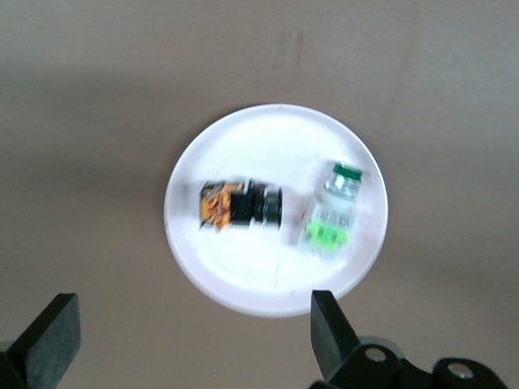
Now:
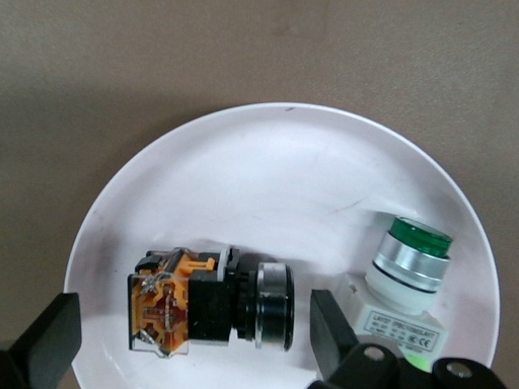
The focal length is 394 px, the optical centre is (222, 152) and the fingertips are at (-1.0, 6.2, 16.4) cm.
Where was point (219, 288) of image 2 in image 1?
[245, 198]
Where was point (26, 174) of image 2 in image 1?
[141, 141]
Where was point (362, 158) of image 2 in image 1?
[320, 132]
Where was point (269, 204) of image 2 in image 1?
[270, 155]
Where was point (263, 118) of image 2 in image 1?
[267, 111]
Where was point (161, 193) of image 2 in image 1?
[213, 151]
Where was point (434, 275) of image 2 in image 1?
[353, 190]
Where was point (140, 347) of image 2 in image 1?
[206, 226]
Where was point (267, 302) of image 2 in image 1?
[268, 204]
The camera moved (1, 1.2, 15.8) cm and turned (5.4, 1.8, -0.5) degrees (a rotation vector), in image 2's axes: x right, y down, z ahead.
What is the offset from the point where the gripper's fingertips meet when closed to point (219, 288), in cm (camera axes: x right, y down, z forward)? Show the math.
Same point in image 1: (245, 198)
Lens distortion: small
With the camera's turn undone = (245, 198) rotated by (-5.4, -1.8, 0.5) degrees = (232, 236)
Parallax in y = 236 − 288 = -52 px
Pixels from centre = 236 − 152 = 84 px
Depth = (focal length × move down − pixels from centre × move ahead) ÷ parallax = (394 × 1.2 − 84 × 15.8) ÷ (-52) = (472.8 − 1327.2) ÷ (-52) = -854.4 ÷ (-52) = 16.4 cm
Right of the camera = (x − centre x) × depth ÷ focal length = (219 − 222) × 16.4 ÷ 394 = -0.1 cm
Down from the camera = (y − centre y) × depth ÷ focal length = (288 − 152) × 16.4 ÷ 394 = 5.7 cm
From the fingertips = (right, down, depth) − fingertips = (-0.1, 5.7, 16.4) − (-1.0, 6.2, 16.4) = (0.9, -0.5, 0.0) cm
Would closing now pinch that exact spot? yes
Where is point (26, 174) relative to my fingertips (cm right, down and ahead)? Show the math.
Same point in image 1: (141, 141)
Lens distortion: small
With the camera's turn undone = (141, 141) rotated by (-5.4, -1.8, 0.5) degrees = (128, 177)
Parallax in x = 128 − 26 = 102 px
Pixels from centre = 128 − 222 = -94 px
Depth = (focal length × move right − pixels from centre × move ahead) ÷ parallax = (394 × 1 − (-94) × 15.8) ÷ 102 = (394 − (-1485.2)) ÷ 102 = 1879.2 ÷ 102 = 18.4 cm
Right of the camera = (x − centre x) × depth ÷ focal length = (26 − 222) × 18.4 ÷ 394 = -9.2 cm
Down from the camera = (y − centre y) × depth ÷ focal length = (174 − 152) × 18.4 ÷ 394 = 1.0 cm
From the fingertips = (right, down, depth) − fingertips = (-9.2, 1.0, 18.4) − (-1.0, 6.2, 16.4) = (-8.2, -5.2, 2.0) cm
Would closing now pinch that exact spot? no
